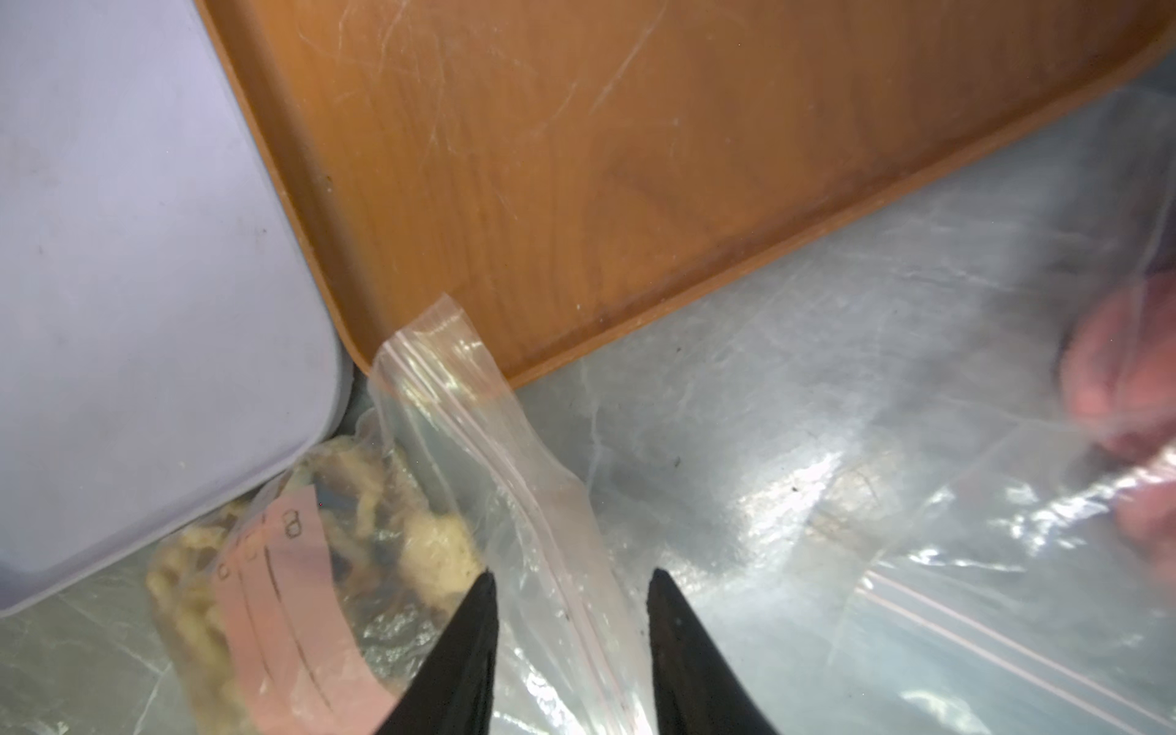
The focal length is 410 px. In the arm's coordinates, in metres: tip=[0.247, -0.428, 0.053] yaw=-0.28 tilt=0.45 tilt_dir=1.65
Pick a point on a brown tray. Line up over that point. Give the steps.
Brown tray: at (561, 162)
Going straight down, the gripper lands at: (592, 532)
Offset right in the image ≈ -0.009 m
Offset up in the image ≈ 0.103 m
Image right, in the arm's axes = (cos(yaw), sin(yaw)) = (cos(-0.28), sin(-0.28)) = (0.961, -0.276)
Image up, in the arm's axes = (-sin(yaw), cos(yaw)) = (0.276, 0.961)
Move = offset right × image right + offset up × image up = -0.009 × (0.961, -0.276) + 0.103 × (0.276, 0.961) = (0.020, 0.101) m
New position = tip + move = (0.247, -0.428) + (0.020, 0.101) = (0.267, -0.327) m
Length of the move = √(0.020² + 0.101²) = 0.103 m
Lined up before the move (within 0.02 m)? 0.103 ≥ 0.02, so no
